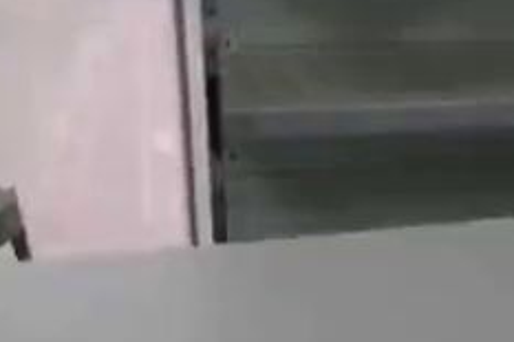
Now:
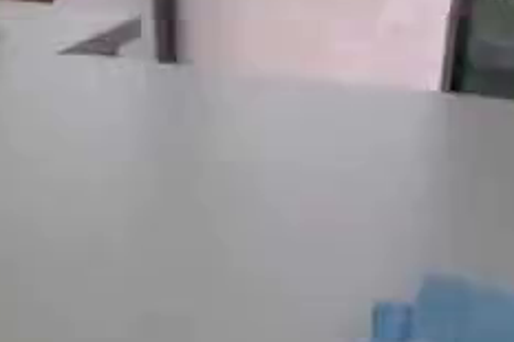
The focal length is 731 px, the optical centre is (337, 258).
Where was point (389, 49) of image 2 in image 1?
[108, 113]
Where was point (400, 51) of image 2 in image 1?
[122, 114]
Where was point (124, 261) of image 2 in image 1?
out of view
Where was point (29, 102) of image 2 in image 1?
out of view
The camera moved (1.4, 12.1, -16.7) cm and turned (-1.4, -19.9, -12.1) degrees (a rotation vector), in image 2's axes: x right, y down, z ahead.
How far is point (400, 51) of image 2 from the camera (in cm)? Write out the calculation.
Same point in image 1: (122, 114)
Lens distortion: small
Without the rotation = (122, 114) rotated by (1.4, 19.9, 12.1) degrees = (415, 86)
Shift in y = 86 - 51 = 35 px
Pixels from centre = 86 - 258 = -172 px
Depth = (focal length × move down - pixels from centre × move ahead) / shift = (731 × 12.1 - (-172) × (-16.7)) / 35 = (8845.1 - 2872.4) / 35 = 5972.7 / 35 = 170.6 cm
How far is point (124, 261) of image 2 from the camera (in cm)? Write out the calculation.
Same point in image 1: out of view, so can't triangulate
Depth ≈ 32.9 cm
